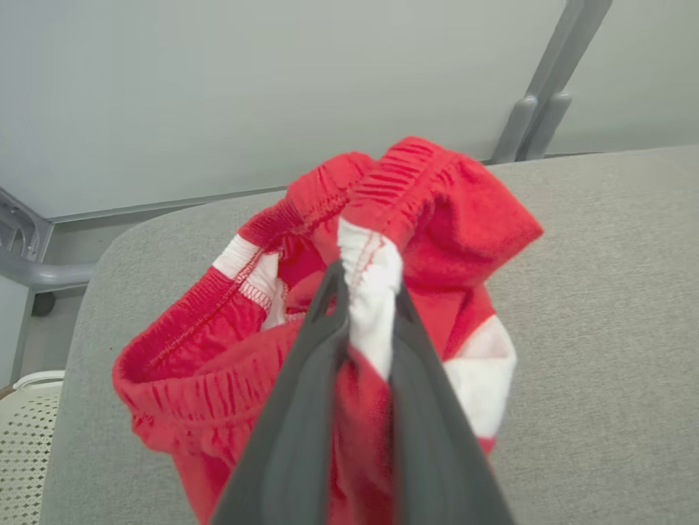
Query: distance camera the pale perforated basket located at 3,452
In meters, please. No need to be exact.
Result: 0.48 m.
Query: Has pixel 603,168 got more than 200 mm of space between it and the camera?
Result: Yes.
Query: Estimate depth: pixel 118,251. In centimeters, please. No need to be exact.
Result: 36 cm.
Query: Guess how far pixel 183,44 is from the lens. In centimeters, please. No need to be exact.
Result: 44 cm.
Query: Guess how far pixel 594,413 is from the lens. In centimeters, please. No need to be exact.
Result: 26 cm.
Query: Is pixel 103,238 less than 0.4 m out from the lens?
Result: No.
